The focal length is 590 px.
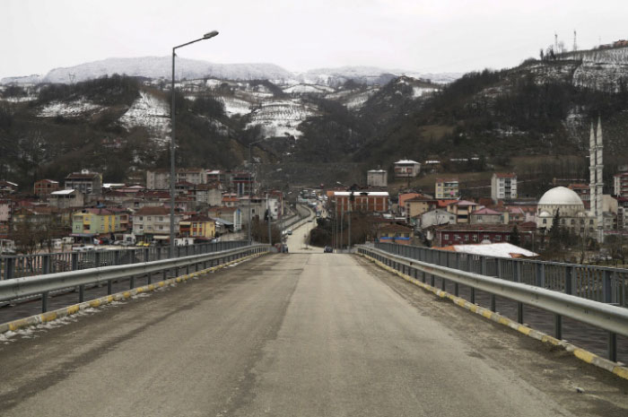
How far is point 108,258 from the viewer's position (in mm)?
15422

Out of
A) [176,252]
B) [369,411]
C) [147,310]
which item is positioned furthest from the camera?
[176,252]

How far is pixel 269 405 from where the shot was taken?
497 centimetres

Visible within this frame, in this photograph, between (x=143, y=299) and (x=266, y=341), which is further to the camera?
(x=143, y=299)

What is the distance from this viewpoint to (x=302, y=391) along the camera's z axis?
5453 mm

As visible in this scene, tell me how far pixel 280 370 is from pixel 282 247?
6827 cm

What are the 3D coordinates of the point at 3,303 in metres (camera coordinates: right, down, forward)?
(-5.93, 1.82, 11.21)

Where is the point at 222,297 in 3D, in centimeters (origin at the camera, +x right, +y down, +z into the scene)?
(-220, 214, 1416)

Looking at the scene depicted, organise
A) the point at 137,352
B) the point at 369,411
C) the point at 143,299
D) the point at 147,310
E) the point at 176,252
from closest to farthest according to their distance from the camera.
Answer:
the point at 369,411
the point at 137,352
the point at 147,310
the point at 143,299
the point at 176,252

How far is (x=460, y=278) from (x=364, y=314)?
350 cm

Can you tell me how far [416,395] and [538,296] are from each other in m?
4.19

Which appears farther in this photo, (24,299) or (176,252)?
(176,252)

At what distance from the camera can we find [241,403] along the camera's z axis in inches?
198

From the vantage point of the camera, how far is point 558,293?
8.04m

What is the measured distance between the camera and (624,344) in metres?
8.08

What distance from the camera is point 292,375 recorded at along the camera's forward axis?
6.09m

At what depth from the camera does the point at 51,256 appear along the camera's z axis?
476 inches

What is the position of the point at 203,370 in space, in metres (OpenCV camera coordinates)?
(-1.17, 1.72, 6.22)

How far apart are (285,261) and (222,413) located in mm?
32267

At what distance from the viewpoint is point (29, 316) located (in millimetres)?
10078

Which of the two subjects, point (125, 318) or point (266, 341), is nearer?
point (266, 341)

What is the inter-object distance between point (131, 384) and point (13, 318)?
527 centimetres

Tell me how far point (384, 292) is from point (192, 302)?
5.49m
